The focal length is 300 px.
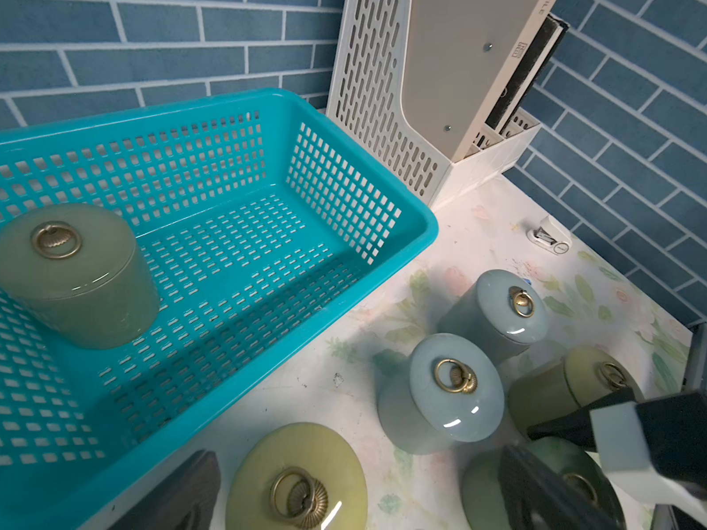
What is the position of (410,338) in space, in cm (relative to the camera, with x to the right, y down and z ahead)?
(6.7, 8.2, 34.0)

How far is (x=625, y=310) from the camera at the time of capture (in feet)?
1.546

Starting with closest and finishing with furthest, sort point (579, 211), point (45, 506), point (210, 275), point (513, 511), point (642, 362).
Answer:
1. point (513, 511)
2. point (45, 506)
3. point (210, 275)
4. point (642, 362)
5. point (579, 211)

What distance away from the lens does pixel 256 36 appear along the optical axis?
455 millimetres

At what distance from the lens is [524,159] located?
63.1 cm

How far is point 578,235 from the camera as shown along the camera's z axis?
23.82 inches

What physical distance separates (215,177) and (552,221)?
0.509 metres

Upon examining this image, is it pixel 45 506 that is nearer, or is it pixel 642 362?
pixel 45 506

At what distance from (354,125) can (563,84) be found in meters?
0.387

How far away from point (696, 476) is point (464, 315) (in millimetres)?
198

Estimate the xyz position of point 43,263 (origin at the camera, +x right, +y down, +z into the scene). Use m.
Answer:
(-0.202, -0.001, 0.197)

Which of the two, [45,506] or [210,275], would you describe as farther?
[210,275]

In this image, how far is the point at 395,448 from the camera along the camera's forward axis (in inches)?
10.57

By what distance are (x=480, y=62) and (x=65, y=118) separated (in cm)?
50.2

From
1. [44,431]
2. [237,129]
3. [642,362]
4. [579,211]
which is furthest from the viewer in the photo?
[579,211]

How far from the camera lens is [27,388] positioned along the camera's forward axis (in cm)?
19.3

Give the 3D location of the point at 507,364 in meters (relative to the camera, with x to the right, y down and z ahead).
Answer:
(0.188, 0.114, 0.351)

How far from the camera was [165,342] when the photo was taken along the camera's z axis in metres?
0.276

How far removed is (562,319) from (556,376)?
0.190 meters

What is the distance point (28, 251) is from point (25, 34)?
0.877ft

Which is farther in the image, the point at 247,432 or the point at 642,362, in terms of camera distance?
the point at 642,362

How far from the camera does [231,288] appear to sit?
1.060 ft

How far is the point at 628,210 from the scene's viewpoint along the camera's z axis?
53.5cm
